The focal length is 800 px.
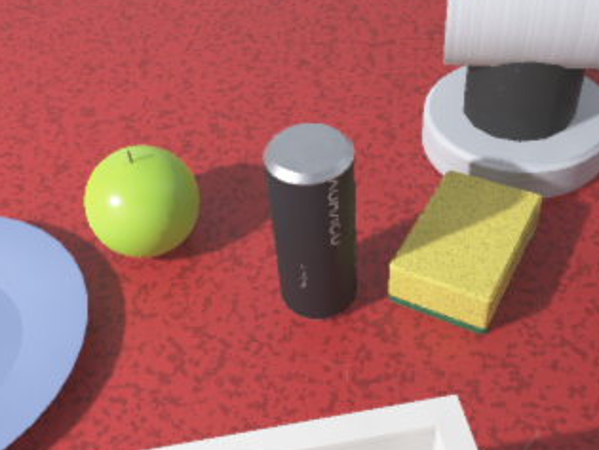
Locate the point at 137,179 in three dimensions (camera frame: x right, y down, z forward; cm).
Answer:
(-11.2, -3.2, 54.5)

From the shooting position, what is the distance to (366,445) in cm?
35.5

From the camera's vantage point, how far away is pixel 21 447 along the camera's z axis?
1.604 feet

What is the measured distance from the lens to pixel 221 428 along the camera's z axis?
1.612ft

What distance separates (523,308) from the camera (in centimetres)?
54.2

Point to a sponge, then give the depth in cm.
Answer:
(464, 251), 53.2 cm

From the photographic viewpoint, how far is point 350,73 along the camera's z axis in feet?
2.426

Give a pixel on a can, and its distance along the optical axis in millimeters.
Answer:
(312, 219), 470 millimeters

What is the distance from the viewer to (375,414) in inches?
14.08

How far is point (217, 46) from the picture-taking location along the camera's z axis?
0.787 meters

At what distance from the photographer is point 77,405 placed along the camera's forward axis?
1.668 feet
